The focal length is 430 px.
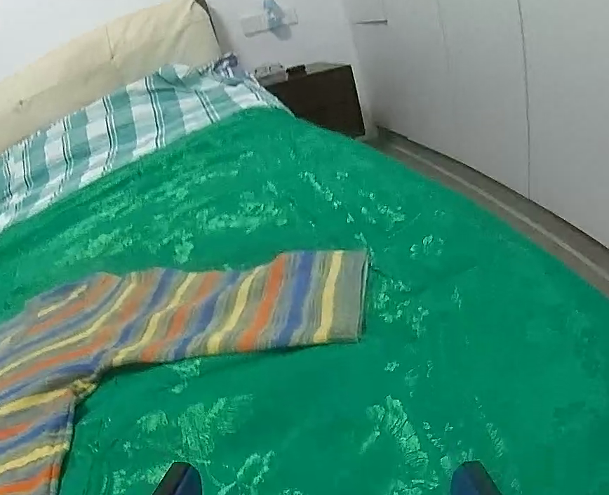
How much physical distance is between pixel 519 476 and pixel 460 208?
27.9 centimetres

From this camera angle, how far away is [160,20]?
62.86 inches

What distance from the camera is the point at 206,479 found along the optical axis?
238 millimetres

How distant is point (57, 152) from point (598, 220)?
1.785 meters

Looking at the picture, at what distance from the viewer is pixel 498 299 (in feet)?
0.994

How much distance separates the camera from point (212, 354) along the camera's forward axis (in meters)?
0.337

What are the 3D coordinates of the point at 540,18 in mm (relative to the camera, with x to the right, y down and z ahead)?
(632, -692, 957)

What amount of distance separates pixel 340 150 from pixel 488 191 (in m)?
1.122

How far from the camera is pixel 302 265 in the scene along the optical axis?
40.4 cm

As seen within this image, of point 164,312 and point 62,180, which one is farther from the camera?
point 62,180

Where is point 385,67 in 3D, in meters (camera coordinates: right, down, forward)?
(0.366, -0.873, 1.900)

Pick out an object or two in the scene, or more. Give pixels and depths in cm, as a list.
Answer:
- green bedspread (318, 365): 29.9 cm

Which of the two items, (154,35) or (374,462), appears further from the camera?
(154,35)

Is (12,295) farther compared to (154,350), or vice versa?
(12,295)

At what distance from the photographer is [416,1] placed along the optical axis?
145.7cm

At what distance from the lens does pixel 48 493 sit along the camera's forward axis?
9.60 inches

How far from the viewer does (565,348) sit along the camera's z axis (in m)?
0.249

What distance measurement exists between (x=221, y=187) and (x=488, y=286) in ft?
1.452
